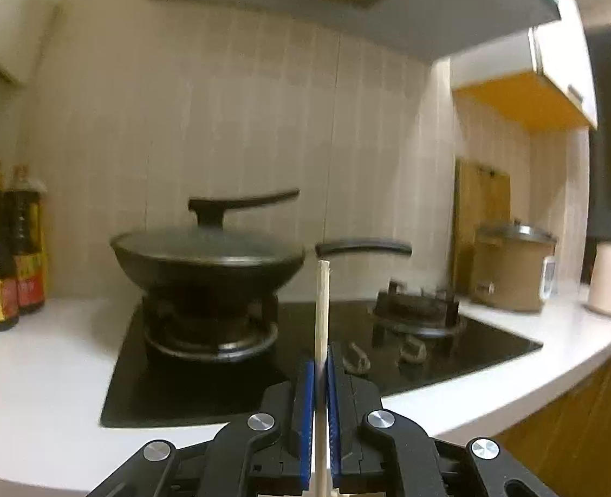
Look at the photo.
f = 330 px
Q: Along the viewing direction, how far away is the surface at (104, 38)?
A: 58.8 cm
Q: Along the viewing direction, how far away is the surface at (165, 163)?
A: 70.4 cm
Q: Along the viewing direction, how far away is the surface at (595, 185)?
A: 113.2 cm
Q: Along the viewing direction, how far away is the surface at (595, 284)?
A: 79.0 cm
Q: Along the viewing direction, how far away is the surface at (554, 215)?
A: 107.1 cm
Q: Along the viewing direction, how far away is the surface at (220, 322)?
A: 48.1 cm
